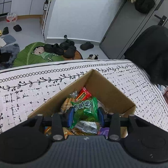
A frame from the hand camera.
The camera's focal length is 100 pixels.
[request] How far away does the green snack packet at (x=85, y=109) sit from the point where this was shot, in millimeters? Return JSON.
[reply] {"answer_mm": 133}
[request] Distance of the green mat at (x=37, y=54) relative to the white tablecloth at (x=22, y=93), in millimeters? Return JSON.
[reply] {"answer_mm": 892}
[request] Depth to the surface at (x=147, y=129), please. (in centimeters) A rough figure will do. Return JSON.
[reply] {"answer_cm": 6}
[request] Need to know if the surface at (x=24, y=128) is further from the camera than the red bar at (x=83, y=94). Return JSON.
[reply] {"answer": false}
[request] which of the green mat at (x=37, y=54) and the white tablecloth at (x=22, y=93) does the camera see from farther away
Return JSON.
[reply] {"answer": "green mat"}
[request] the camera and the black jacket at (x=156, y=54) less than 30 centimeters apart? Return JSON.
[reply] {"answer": false}
